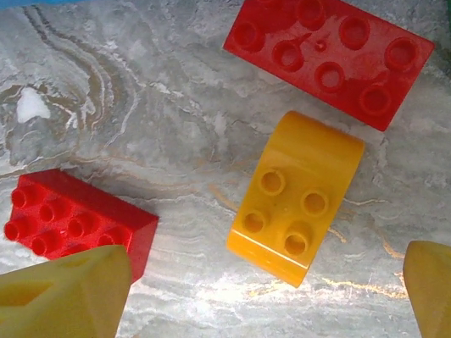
<question>Is the orange-yellow lego at pixel (x=297, y=198) thinner than 0.053 metres across? Yes or no?</question>
<answer>yes</answer>
<question>Vertically in the image, from the orange-yellow lego at pixel (x=297, y=198) to the long red lego at pixel (x=329, y=46): up or down?</question>
<answer>up</answer>
<question>Which horizontal direction must the long red lego at pixel (x=329, y=46) itself travel to be centred in the picture?</question>
<answer>left</answer>
